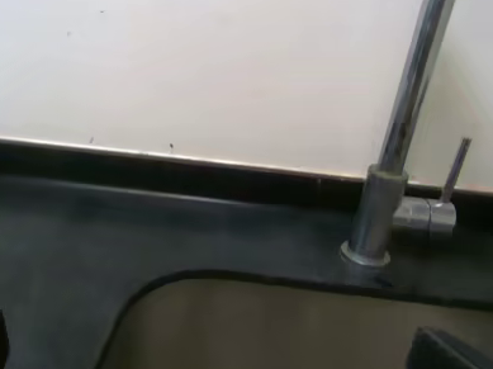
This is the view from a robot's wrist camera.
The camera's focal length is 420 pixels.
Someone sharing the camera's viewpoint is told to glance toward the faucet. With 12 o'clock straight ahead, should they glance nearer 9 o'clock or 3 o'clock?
3 o'clock
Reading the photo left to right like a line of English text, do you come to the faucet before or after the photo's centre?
After
